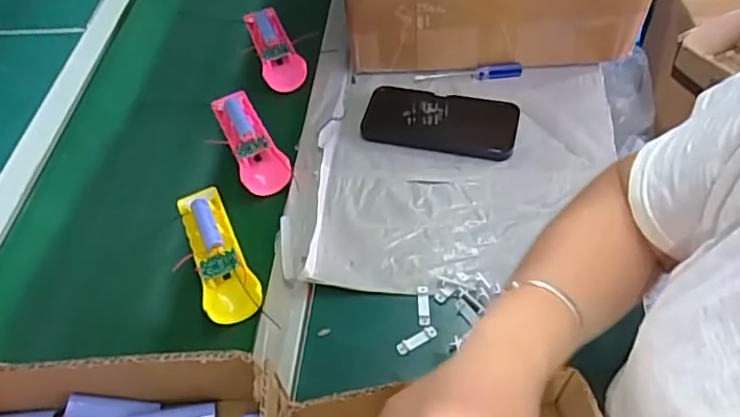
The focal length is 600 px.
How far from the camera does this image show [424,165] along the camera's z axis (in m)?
0.63

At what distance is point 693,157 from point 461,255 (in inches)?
10.10

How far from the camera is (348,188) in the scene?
620 millimetres

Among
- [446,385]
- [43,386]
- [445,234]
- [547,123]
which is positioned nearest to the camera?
[446,385]

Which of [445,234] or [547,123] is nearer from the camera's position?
[445,234]

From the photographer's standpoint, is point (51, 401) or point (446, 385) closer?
point (446, 385)

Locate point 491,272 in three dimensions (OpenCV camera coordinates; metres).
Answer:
(0.110, 0.058, 0.547)

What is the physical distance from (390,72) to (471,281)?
10.90 inches

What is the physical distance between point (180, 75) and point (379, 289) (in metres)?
0.35

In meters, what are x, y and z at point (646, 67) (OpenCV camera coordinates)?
(0.491, -0.250, 1.067)

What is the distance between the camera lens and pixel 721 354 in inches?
11.01

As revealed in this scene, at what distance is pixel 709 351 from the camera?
28.6 centimetres

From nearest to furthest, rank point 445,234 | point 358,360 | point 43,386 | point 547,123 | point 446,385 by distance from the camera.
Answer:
point 446,385 < point 43,386 < point 358,360 < point 445,234 < point 547,123

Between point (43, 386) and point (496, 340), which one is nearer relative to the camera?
point (496, 340)

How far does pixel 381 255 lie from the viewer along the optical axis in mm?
570

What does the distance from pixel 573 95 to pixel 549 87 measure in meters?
0.03

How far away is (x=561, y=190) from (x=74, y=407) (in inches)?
18.32

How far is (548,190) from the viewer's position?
600 mm

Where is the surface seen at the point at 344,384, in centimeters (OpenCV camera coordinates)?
(-2.2, 14.9, 51.1)

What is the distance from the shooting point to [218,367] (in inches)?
16.10

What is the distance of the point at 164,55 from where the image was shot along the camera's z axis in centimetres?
68.0

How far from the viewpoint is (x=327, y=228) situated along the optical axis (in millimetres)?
592

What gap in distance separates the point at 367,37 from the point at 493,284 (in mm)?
304
